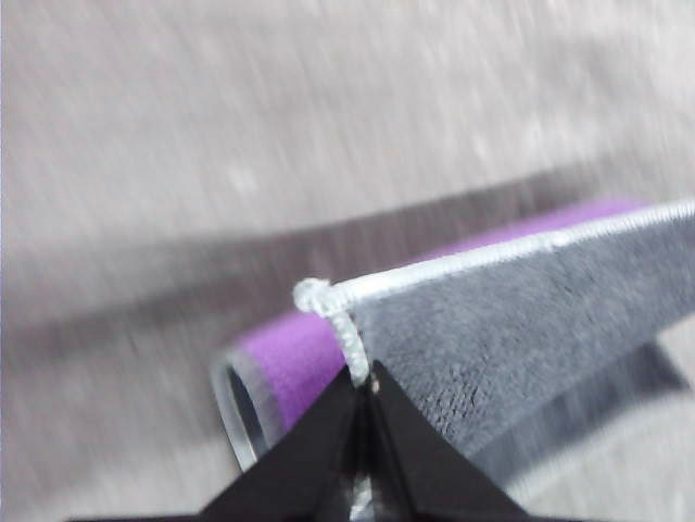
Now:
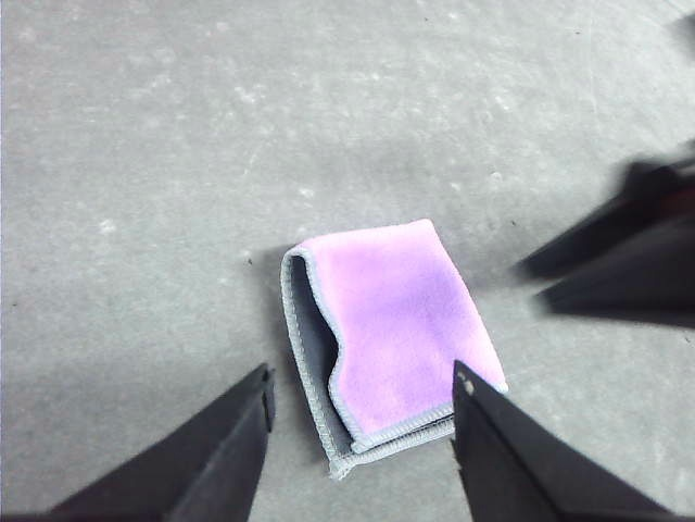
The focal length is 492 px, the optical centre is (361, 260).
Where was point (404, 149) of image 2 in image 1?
[406, 73]
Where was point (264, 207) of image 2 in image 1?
[157, 215]
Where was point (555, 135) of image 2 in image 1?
[608, 43]
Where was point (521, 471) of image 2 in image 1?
on the gripper
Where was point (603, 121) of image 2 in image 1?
[660, 20]
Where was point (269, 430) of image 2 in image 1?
on the gripper
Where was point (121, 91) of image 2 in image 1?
out of view
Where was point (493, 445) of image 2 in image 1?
on the gripper
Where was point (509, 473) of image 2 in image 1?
on the gripper
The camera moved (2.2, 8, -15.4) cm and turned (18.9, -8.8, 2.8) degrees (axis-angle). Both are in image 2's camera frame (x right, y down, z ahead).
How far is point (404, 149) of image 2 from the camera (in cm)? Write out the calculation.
In image 1: (406, 73)
Lens distortion: small
With the camera's turn undone = (406, 73) rotated by (-18.9, 8.8, -2.8) degrees = (474, 238)
Disparity in y = 238 - 149 = 89 px
Pixels from centre = 238 - 260 = -22 px
Depth = (focal length × move down - pixels from centre × move ahead) / disparity = (492 × 8 - (-22) × (-15.4)) / 89 = (3936 - 338.8) / 89 = 3597.2 / 89 = 40.4 cm
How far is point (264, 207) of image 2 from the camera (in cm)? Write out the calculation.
In image 1: (157, 215)
Lens distortion: small
With the camera's turn undone = (157, 215) rotated by (-18.9, 8.8, -2.8) degrees = (239, 386)
Disparity in y = 386 - 207 = 179 px
Pixels from centre = 386 - 260 = 126 px
Depth = (focal length × move down - pixels from centre × move ahead) / disparity = (492 × 8 - 126 × (-15.4)) / 179 = (3936 - (-1940.4)) / 179 = 5876.4 / 179 = 32.8 cm
